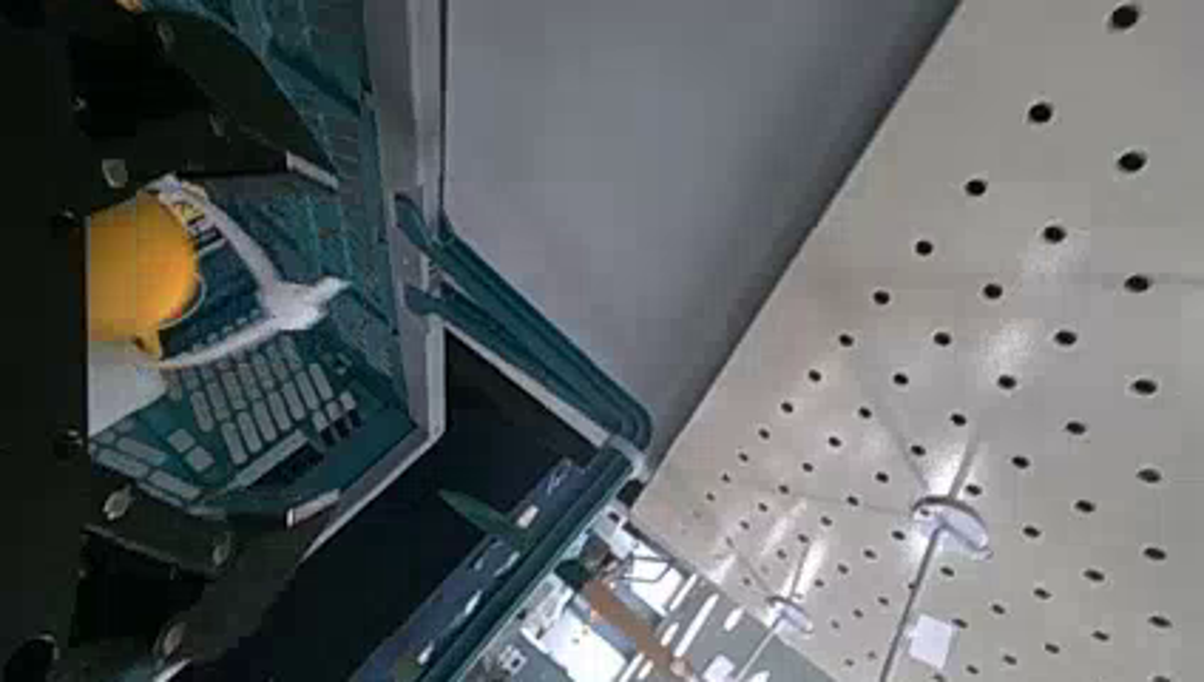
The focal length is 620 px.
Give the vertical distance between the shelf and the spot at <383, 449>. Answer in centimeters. 17.3
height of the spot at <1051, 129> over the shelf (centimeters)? 3.4
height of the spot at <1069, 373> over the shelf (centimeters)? 3.5
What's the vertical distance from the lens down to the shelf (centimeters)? 26.4
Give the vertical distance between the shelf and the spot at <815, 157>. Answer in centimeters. 0.0
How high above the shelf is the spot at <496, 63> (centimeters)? 0.0
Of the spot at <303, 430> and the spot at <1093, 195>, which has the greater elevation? spot at <303, 430>
